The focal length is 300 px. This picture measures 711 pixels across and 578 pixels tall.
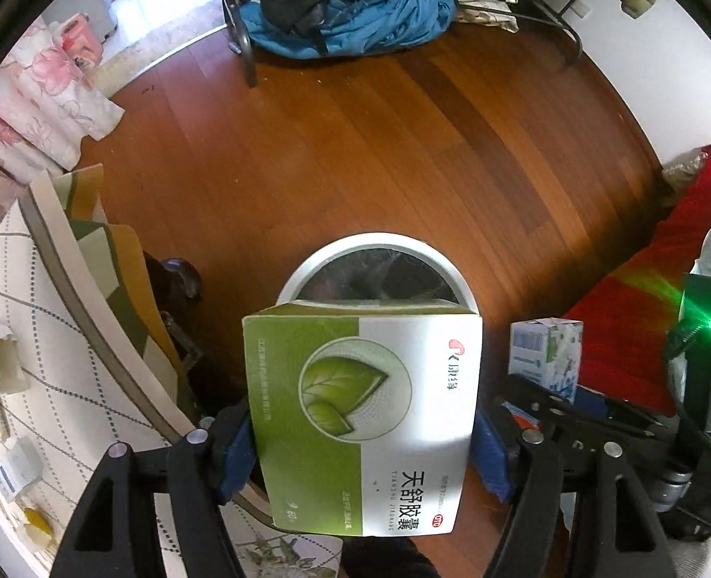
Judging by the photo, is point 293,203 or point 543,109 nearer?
point 293,203

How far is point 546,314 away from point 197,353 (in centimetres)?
79.6

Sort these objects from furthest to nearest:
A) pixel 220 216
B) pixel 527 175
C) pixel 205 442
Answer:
pixel 527 175
pixel 220 216
pixel 205 442

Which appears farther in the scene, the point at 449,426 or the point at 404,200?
the point at 404,200

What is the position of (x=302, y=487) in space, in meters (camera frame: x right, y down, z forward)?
(-0.018, 0.066, 0.083)

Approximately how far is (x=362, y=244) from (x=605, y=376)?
0.415 m

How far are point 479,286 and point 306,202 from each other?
0.422m

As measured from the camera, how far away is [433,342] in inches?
3.19

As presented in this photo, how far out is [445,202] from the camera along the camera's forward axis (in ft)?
2.108

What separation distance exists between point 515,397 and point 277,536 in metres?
0.306

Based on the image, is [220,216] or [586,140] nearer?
[220,216]

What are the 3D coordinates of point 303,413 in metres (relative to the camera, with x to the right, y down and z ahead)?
(-0.016, 0.037, 0.082)

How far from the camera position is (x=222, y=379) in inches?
21.65

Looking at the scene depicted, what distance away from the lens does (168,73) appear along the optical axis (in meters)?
0.592

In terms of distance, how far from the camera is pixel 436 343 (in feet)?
0.266

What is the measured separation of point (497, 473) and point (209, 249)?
2.070 feet

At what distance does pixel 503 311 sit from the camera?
0.635 meters

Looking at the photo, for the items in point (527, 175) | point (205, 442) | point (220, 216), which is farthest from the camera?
point (527, 175)

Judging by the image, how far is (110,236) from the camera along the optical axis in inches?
9.68

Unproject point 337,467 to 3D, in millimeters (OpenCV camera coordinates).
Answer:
(-6, 56, 82)

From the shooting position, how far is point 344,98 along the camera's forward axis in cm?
64.0

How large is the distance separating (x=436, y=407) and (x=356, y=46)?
2.612 feet

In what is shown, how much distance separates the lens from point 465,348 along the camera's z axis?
0.082 meters
